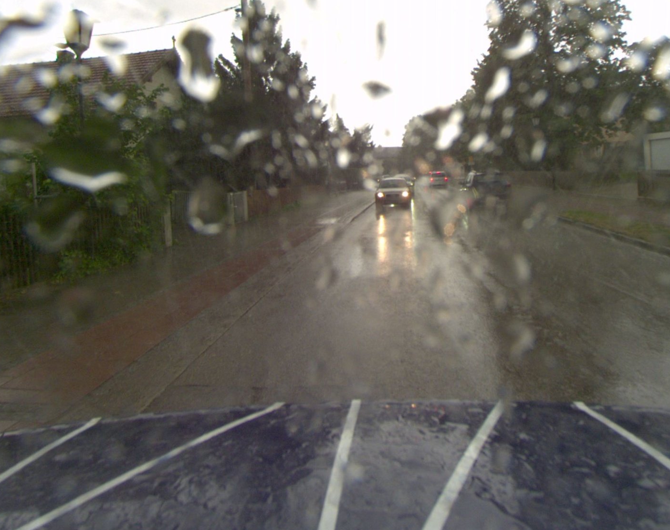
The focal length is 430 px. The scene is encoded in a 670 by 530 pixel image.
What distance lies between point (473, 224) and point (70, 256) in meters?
10.2

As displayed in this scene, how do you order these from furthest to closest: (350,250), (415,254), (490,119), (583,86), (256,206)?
(490,119) → (583,86) → (256,206) → (350,250) → (415,254)

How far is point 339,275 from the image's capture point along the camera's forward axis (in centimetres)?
767

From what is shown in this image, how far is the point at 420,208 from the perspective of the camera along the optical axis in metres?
19.6

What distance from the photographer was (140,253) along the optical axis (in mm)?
8601

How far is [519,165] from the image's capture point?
106ft

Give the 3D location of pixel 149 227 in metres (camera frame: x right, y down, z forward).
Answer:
(-3.78, -0.81, 9.14)

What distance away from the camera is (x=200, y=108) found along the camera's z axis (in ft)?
44.7

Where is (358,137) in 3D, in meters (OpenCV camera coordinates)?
(3.59, -18.97, 62.18)

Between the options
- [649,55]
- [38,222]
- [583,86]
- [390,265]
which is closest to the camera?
[38,222]

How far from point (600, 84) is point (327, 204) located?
1824 cm

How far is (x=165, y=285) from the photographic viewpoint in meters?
7.03

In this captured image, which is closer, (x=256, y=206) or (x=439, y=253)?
(x=439, y=253)

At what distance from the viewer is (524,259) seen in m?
7.84

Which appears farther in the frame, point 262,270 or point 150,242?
point 150,242

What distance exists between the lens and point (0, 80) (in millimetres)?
17999

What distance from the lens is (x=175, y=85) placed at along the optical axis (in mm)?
19792

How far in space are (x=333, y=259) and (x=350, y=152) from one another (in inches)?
1799

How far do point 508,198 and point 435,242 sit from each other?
6.65 metres

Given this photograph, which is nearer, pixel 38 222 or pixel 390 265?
pixel 38 222

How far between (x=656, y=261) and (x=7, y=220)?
11.4 meters

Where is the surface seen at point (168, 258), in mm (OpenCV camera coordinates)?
(-3584, -201, 9797)

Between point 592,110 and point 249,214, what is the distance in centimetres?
2626
